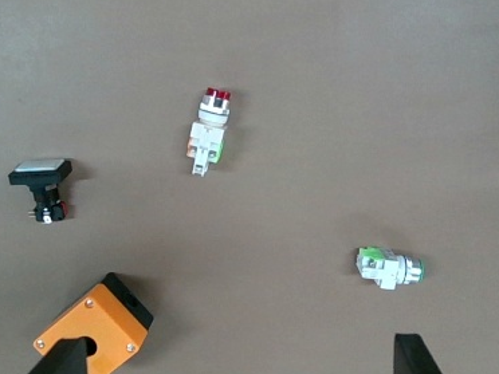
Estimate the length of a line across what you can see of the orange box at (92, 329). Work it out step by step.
Physical size ≈ 7.2 cm
Edge pixels: (71, 306), (122, 364)
Apparent size = √((122 - 71)² + (364 - 306)²) = 77 px
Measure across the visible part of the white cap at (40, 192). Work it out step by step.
Physical size ≈ 6.2 cm
Edge pixels: (40, 160), (40, 221)
Apparent size = 221 - 160 = 61 px
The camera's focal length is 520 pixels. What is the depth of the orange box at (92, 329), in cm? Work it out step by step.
Depth = focal length · physical size / apparent size = 520 · 7.2 / 77 = 48.6 cm
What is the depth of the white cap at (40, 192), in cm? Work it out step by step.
Depth = focal length · physical size / apparent size = 520 · 6.2 / 61 = 52.9 cm
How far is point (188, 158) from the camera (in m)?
0.529
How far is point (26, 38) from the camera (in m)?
0.508
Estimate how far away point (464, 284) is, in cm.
55.0
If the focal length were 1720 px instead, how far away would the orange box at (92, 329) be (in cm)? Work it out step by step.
Depth = focal length · physical size / apparent size = 1720 · 7.2 / 77 = 160.8 cm
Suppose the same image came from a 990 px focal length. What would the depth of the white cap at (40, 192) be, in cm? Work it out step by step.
Depth = focal length · physical size / apparent size = 990 · 6.2 / 61 = 100.6 cm
